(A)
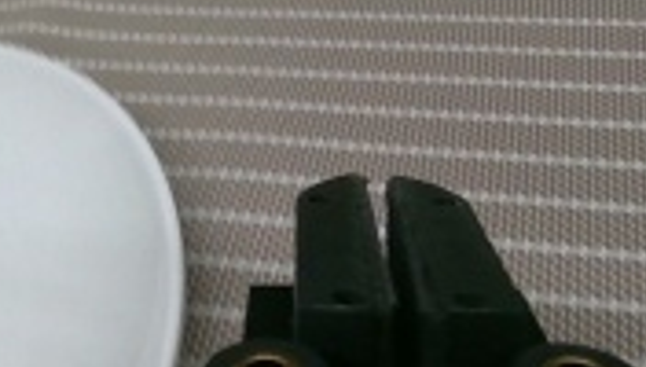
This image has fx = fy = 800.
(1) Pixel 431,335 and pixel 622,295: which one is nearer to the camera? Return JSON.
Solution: {"answer": "pixel 431,335"}
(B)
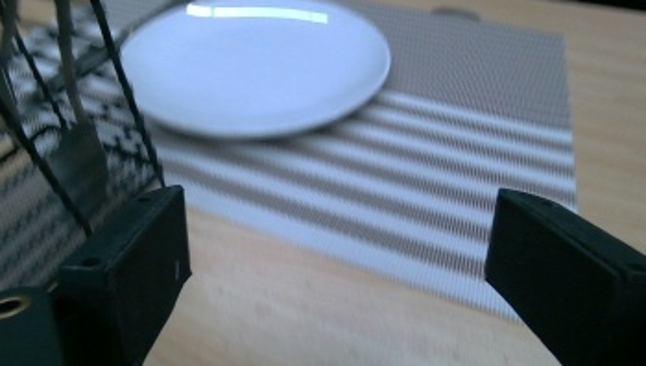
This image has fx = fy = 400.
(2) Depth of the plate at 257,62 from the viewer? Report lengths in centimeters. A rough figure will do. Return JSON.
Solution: {"answer_cm": 30}
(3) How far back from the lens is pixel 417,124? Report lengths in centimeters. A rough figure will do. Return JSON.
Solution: {"answer_cm": 26}
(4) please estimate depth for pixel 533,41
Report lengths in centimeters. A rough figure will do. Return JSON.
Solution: {"answer_cm": 33}
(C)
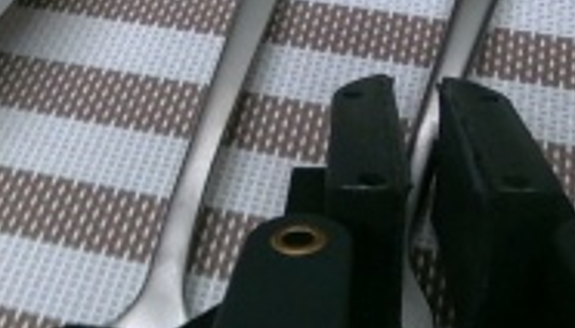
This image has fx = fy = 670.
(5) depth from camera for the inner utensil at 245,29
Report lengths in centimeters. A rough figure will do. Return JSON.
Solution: {"answer_cm": 13}
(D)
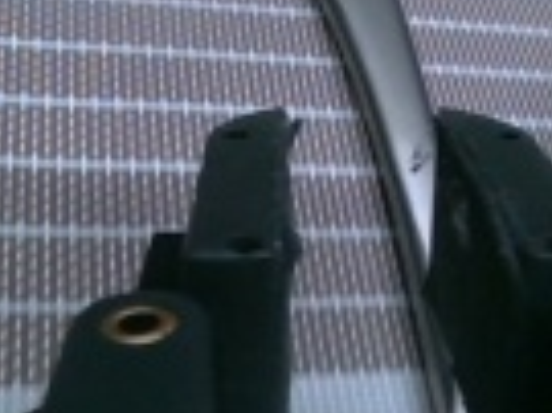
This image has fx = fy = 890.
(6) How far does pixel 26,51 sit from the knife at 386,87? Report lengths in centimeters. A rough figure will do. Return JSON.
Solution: {"answer_cm": 7}
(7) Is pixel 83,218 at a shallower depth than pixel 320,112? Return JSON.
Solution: {"answer": true}
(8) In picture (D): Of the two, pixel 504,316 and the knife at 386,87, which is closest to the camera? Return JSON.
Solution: {"answer": "pixel 504,316"}
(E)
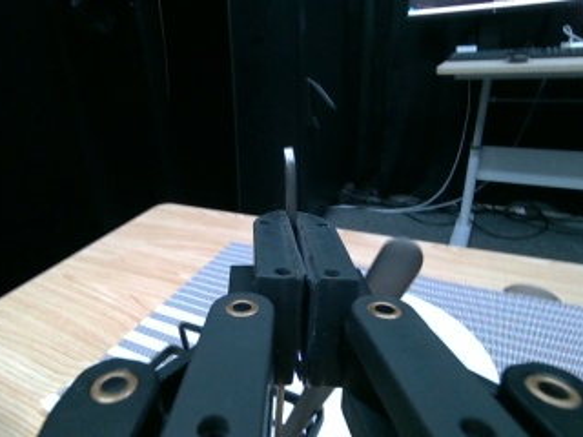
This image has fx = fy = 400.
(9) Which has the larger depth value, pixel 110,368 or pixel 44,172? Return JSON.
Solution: {"answer": "pixel 44,172"}
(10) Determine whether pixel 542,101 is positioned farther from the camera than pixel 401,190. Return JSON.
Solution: {"answer": false}
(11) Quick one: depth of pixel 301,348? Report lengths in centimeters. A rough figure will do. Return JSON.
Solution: {"answer_cm": 8}
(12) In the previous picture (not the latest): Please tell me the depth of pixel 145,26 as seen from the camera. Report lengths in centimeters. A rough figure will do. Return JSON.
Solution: {"answer_cm": 17}
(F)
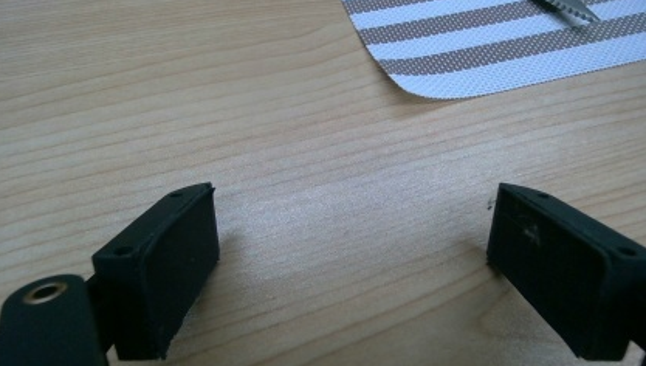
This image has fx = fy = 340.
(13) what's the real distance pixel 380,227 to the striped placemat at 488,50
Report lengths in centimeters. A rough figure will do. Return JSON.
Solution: {"answer_cm": 10}
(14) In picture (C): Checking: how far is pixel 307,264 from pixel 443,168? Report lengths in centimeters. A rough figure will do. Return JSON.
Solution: {"answer_cm": 3}
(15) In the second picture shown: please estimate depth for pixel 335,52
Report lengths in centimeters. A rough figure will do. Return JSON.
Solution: {"answer_cm": 31}
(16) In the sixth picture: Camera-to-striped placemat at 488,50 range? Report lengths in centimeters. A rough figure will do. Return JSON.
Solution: {"answer_cm": 14}
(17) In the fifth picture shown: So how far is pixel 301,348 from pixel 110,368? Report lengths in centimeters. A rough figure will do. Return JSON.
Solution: {"answer_cm": 4}
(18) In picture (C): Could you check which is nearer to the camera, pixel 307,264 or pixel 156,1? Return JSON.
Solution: {"answer": "pixel 307,264"}
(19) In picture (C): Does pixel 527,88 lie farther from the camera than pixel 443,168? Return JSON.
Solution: {"answer": true}
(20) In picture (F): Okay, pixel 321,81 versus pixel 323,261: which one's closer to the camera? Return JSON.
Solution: {"answer": "pixel 323,261"}
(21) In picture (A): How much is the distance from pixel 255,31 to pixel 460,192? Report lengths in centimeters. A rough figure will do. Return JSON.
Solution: {"answer_cm": 9}
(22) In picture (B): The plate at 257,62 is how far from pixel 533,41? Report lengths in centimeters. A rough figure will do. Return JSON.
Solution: {"answer_cm": 23}
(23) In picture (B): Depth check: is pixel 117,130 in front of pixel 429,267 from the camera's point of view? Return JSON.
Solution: {"answer": false}
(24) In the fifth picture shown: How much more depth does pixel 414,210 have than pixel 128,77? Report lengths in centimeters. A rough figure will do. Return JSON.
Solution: {"answer_cm": 65}
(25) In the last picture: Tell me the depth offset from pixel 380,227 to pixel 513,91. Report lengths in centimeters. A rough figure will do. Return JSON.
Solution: {"answer_cm": 3}
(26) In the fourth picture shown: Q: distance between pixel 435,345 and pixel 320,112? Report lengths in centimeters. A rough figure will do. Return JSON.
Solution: {"answer_cm": 5}
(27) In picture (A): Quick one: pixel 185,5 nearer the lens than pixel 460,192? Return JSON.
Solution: {"answer": false}
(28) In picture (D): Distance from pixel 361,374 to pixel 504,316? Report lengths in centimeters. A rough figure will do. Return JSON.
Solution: {"answer_cm": 6}
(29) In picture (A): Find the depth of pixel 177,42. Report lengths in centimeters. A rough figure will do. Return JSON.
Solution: {"answer_cm": 24}
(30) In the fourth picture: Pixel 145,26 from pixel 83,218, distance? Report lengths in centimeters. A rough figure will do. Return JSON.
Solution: {"answer_cm": 4}
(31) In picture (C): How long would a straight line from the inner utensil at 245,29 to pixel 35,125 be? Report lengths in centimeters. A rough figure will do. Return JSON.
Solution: {"answer_cm": 4}
